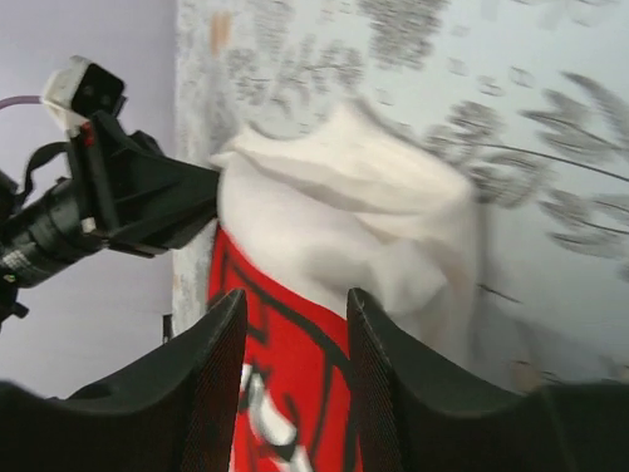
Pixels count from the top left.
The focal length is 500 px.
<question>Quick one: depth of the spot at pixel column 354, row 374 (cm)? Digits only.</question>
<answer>12.1</answer>
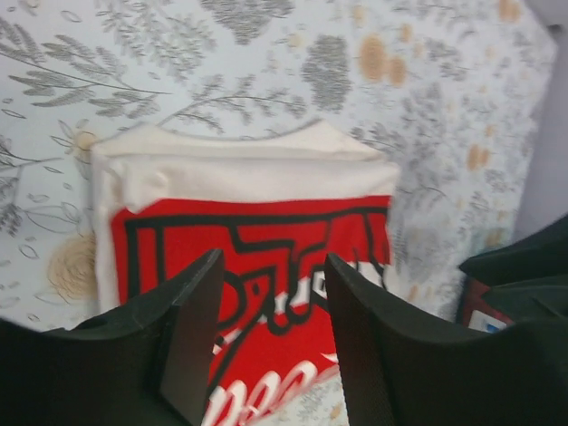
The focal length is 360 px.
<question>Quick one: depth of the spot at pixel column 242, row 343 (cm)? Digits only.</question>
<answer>24.4</answer>
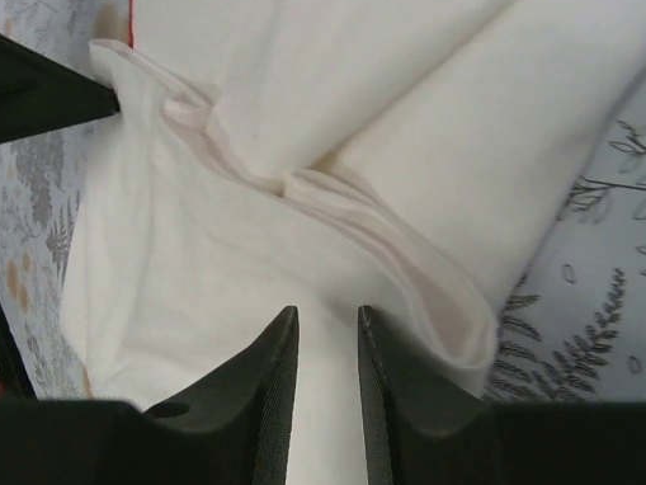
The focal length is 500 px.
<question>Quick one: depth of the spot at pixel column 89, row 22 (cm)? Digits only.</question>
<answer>33.5</answer>
